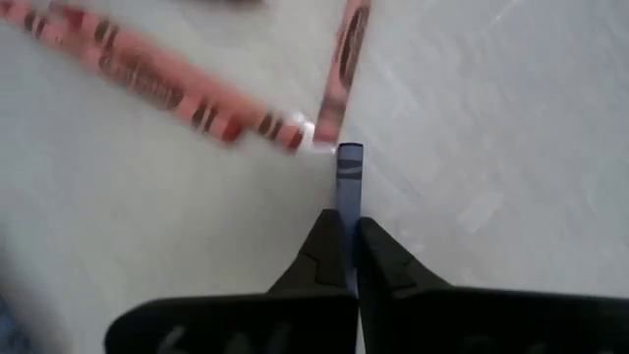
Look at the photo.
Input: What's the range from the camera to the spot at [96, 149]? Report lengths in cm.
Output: 12.2 cm.
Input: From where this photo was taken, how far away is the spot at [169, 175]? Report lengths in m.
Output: 0.122 m.
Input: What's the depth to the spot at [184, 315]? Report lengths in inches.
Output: 1.4 in.
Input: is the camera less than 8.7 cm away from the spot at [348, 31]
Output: No.
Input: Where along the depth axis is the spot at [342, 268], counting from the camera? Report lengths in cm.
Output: 6.8 cm.
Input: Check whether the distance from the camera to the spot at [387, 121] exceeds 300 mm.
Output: No.
